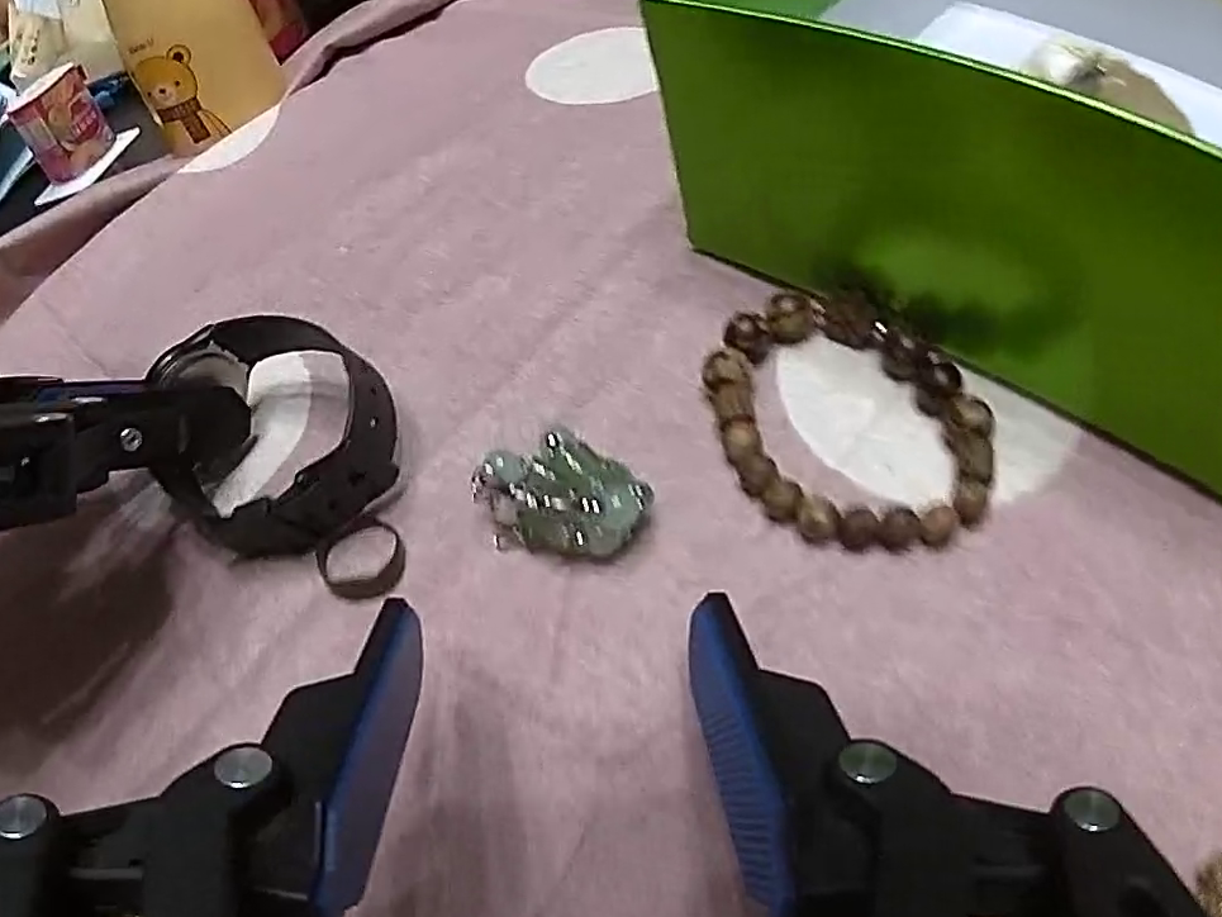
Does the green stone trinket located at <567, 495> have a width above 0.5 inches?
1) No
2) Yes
2
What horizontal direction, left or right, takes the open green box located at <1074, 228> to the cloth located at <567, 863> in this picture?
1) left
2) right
1
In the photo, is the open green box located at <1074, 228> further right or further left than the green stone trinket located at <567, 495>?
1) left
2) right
2
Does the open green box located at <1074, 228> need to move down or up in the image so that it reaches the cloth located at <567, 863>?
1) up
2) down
2
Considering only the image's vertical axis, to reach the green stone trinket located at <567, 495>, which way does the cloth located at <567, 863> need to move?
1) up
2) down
1
